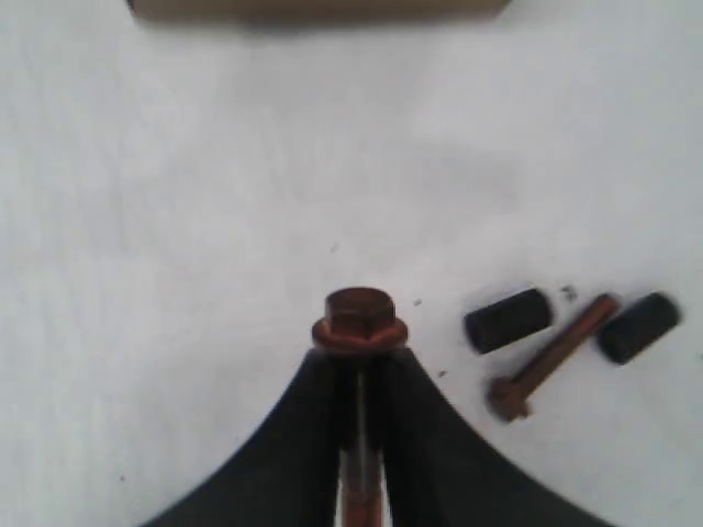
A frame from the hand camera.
Prompt: Order the bolt at (359, 318) and pixel (434, 324) by distance to the camera: which is closest? Answer in a sentence.
Response: Between the bolt at (359, 318) and pixel (434, 324), the one more in the foreground is the bolt at (359, 318).

Prompt: Order pixel (53, 120) and pixel (578, 391) by distance to the camera: which is closest? Answer in a sentence.
Response: Between pixel (53, 120) and pixel (578, 391), the one more in the foreground is pixel (53, 120).

Prompt: Guess how far pixel (112, 317) is from the lens. Answer in a sentence.
Response: Pixel (112, 317) appears at a camera distance of 23.8 centimeters.

Prompt: How far away from the viewer does pixel (63, 116) sit? Answer in a sentence.
Response: The camera sees pixel (63, 116) at a depth of 23.6 centimeters.

